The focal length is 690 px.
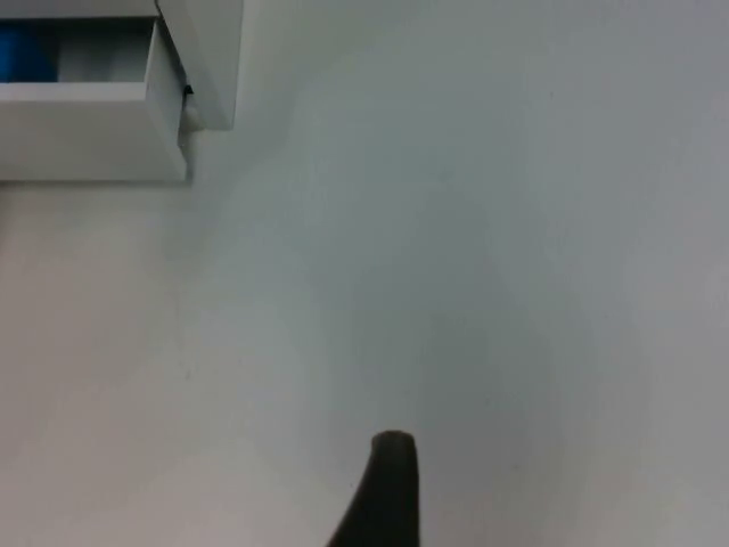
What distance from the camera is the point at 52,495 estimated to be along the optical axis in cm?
36.7

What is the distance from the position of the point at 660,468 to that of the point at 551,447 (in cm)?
5.6

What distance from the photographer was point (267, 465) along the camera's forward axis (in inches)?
14.57

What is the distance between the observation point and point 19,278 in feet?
1.368

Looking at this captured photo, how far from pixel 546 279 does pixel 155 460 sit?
9.52 inches

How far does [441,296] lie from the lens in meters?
0.406

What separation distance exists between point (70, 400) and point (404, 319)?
19.2cm

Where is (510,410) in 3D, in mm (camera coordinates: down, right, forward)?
(64, 80, 379)

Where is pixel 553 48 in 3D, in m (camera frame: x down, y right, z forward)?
(-0.167, 0.129, 0.477)

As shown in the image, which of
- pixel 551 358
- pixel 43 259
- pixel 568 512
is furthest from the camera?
pixel 43 259

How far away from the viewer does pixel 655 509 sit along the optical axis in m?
0.357

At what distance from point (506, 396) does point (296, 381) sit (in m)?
0.116

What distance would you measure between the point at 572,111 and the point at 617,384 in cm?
18.4

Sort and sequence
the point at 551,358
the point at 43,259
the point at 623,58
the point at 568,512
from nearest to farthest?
the point at 568,512
the point at 551,358
the point at 43,259
the point at 623,58

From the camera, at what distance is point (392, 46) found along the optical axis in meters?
0.481

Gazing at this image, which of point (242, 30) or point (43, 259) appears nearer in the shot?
point (43, 259)

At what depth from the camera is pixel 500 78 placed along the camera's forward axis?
0.468 m

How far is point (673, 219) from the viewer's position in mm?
423

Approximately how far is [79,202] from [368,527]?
1.321 ft

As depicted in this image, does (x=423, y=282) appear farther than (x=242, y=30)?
No

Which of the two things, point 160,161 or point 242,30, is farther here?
point 242,30

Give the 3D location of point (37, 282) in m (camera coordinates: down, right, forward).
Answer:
(-0.007, -0.194, 0.416)

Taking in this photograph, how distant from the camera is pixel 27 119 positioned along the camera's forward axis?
0.361 meters
